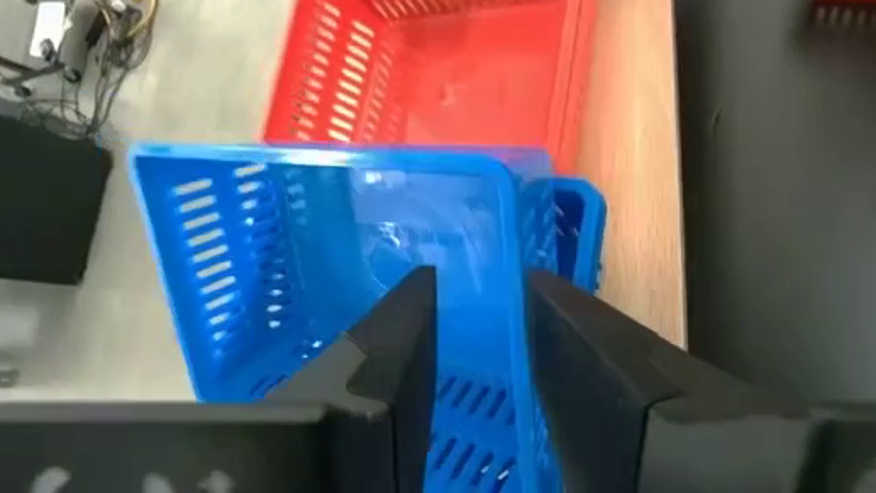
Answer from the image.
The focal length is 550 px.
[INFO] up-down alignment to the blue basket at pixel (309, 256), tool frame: 0.055 m down
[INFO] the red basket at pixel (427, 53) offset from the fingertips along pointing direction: 0.220 m
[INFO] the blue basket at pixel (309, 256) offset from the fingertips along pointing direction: 0.124 m
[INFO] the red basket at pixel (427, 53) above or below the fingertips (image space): above
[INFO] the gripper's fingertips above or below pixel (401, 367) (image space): above
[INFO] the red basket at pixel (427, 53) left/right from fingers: 0.013 m left
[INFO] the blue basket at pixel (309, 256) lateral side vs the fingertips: left
